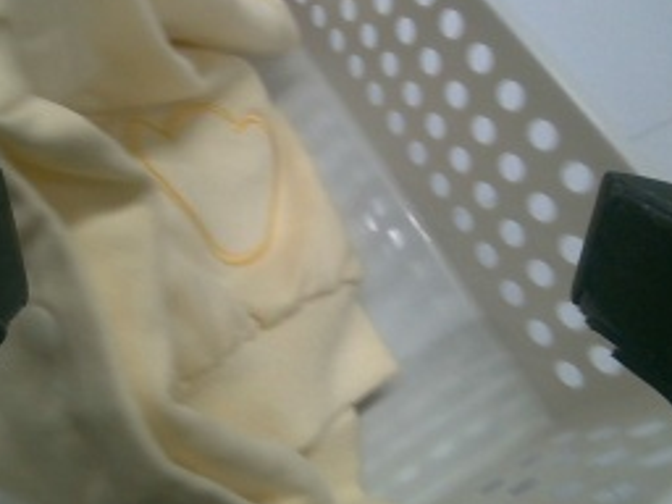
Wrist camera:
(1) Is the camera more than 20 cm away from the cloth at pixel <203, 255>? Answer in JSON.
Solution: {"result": false}
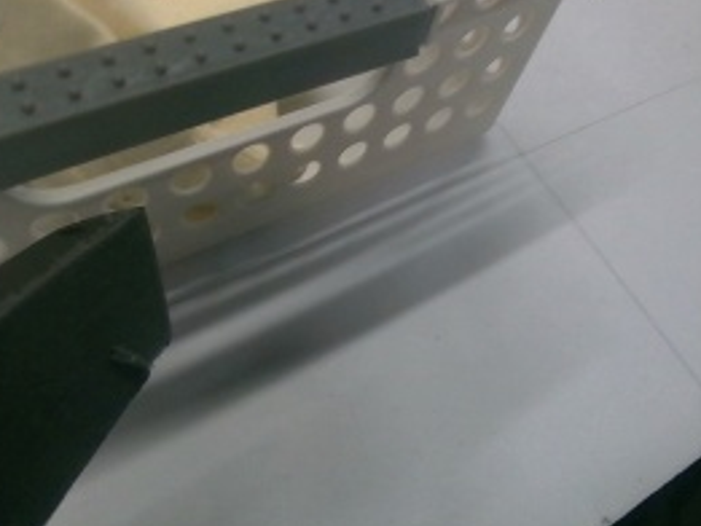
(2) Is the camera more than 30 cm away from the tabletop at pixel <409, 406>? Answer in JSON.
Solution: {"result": false}
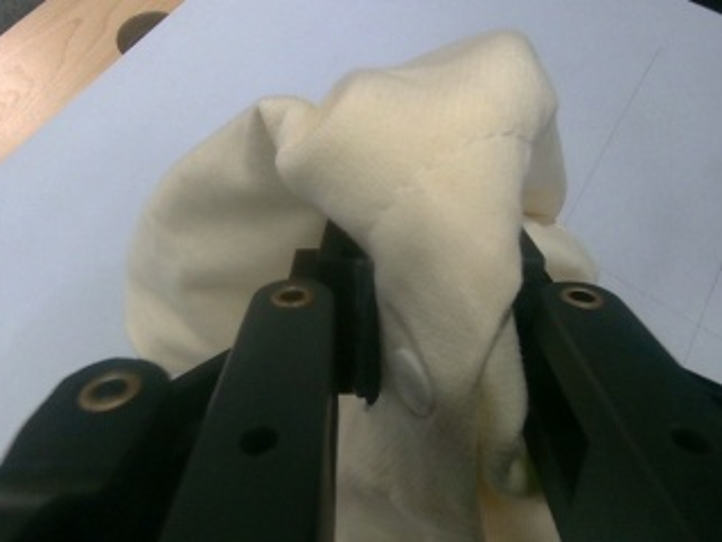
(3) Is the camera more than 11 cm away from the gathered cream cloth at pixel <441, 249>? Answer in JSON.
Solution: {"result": false}
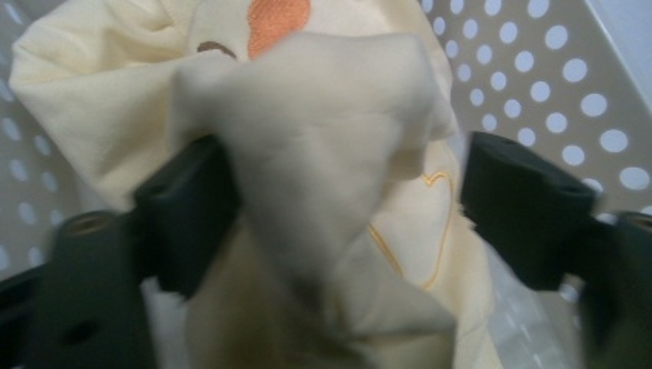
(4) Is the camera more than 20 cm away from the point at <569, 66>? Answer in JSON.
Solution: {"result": false}
